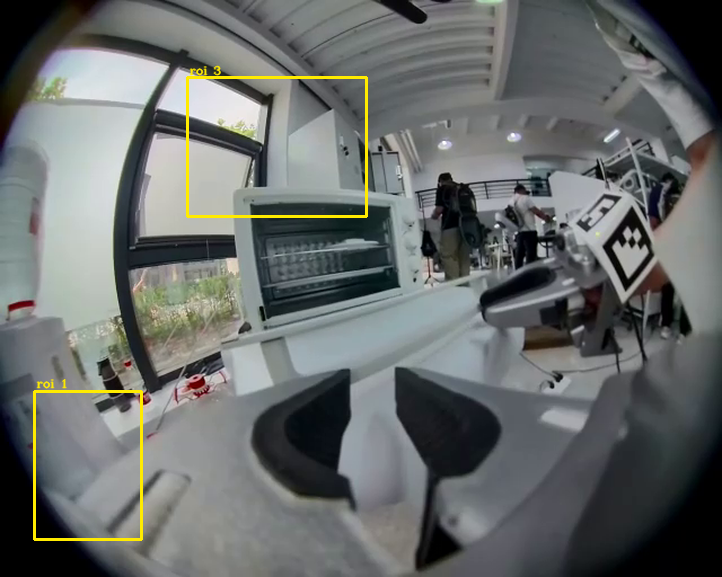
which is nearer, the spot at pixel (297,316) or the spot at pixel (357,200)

The spot at pixel (297,316)

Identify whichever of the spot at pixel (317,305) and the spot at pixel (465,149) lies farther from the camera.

The spot at pixel (465,149)

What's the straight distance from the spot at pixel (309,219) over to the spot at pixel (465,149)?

827.1 cm

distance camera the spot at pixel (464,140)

477.3 cm

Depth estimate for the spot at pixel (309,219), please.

39.3 cm

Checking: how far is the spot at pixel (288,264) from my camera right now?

50.4 cm

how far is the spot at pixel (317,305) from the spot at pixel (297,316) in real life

4.8 cm

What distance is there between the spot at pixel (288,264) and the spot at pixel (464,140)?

789.3 cm

